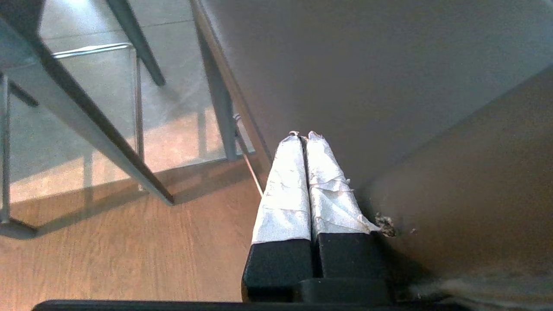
front-most of point <149, 138>, point <191, 47>: Point <149, 138>.
point <40, 177> depth: 78.3 centimeters.
d(point <186, 255>, point <112, 59>): 73.9 centimeters.
further back: point <25, 72> or point <112, 59>: Point <112, 59>.
range to point <186, 255>: 73.1 centimeters.
point <165, 258> z-depth: 72.4 centimeters.
